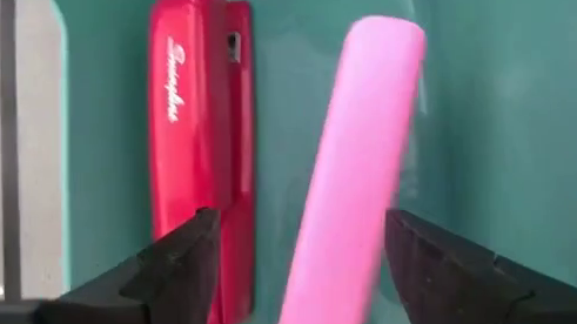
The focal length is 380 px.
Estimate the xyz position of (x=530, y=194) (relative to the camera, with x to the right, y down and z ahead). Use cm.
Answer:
(7.5, 1.0, 12.1)

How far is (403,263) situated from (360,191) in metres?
0.04

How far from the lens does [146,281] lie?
2.50 inches

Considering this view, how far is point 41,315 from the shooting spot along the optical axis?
34mm

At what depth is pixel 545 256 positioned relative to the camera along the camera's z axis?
0.377ft

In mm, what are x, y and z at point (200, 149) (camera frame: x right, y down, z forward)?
(-39, -5, 165)

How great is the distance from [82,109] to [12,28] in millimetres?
1399

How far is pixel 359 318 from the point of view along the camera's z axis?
0.413 feet

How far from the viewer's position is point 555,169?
107 millimetres

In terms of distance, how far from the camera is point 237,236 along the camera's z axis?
18.5 centimetres

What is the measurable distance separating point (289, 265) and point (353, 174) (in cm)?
9.5

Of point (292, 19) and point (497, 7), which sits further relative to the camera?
point (292, 19)

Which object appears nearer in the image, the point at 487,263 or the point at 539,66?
the point at 487,263

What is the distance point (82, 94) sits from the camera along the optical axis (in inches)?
6.51

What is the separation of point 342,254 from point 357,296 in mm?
15

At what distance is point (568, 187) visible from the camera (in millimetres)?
102

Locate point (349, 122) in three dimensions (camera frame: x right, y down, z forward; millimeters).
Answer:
(20, -13, 127)

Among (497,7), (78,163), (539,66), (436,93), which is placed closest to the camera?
(539,66)

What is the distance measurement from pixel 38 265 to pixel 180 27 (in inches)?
51.17

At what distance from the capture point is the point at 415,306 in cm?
9.0

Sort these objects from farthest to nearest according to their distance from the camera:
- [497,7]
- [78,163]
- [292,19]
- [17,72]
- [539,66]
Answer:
[17,72]
[292,19]
[78,163]
[497,7]
[539,66]

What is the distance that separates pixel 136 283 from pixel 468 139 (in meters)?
0.15

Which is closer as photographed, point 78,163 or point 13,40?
point 78,163
